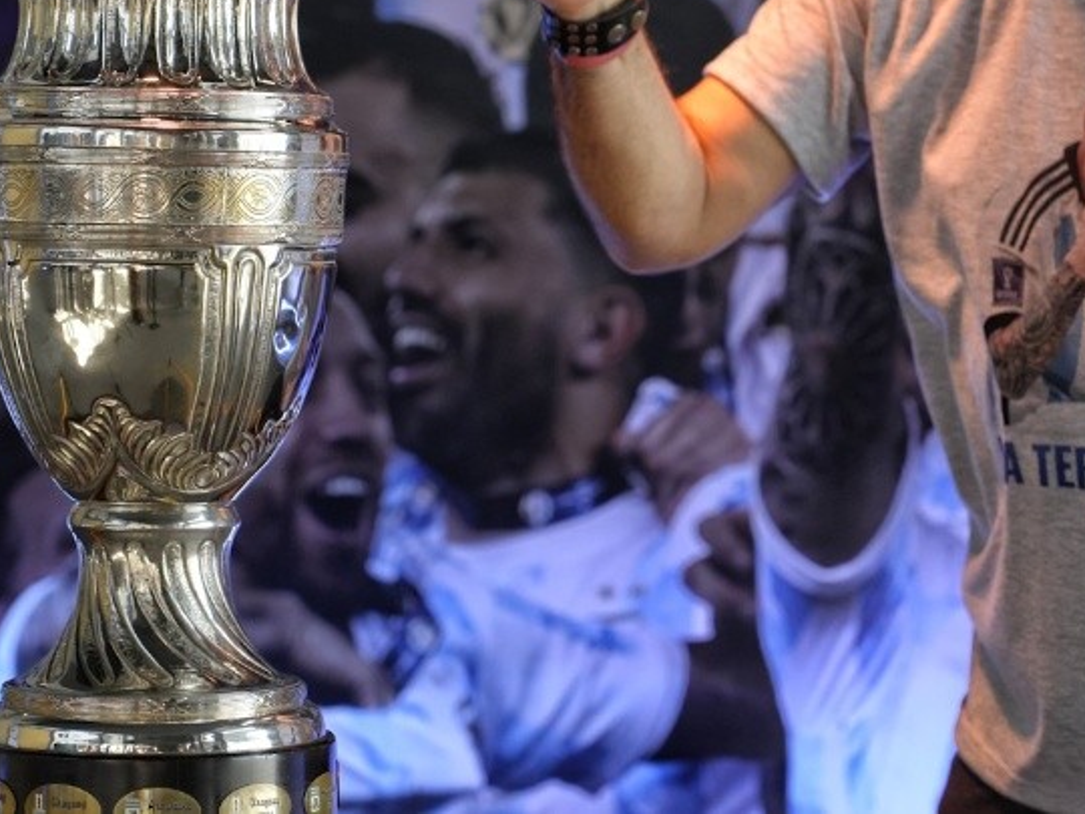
distance from the trophy stem at 153,626 to the ornate engraved band at 157,201 is roughly 24 cm
